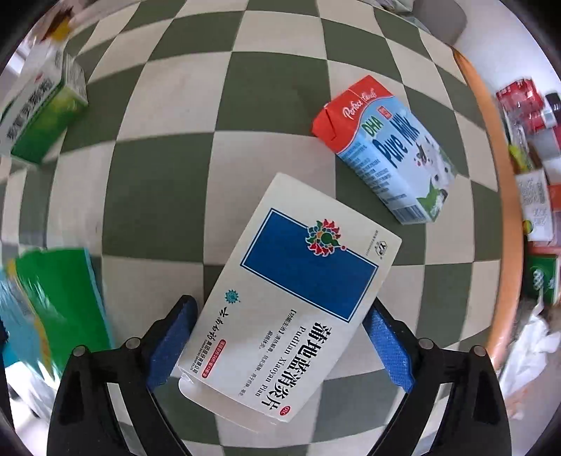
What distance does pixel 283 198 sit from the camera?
0.092 meters

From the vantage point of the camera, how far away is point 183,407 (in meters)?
0.103

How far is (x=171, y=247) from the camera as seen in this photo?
0.357 ft

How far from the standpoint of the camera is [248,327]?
0.282ft

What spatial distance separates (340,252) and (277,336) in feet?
0.147

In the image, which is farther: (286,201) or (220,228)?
(220,228)

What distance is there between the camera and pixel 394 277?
124 millimetres

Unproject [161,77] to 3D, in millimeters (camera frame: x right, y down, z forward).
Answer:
(-85, -116, 106)

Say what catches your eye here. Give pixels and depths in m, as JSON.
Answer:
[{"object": "small milk carton", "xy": [389, 147], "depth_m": 0.096}, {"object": "flat rectangular white medicine box", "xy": [291, 301], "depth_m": 0.087}]

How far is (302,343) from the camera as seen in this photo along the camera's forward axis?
0.085 meters

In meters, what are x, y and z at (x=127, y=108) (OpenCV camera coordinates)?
(-0.107, -0.092, 0.104)

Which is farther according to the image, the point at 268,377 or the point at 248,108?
the point at 248,108

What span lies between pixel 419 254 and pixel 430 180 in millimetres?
54

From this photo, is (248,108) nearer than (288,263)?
No

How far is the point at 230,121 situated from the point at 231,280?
92 mm

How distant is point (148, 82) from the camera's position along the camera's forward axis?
105 millimetres

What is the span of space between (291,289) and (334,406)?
4.29 inches

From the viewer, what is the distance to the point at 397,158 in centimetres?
9.6
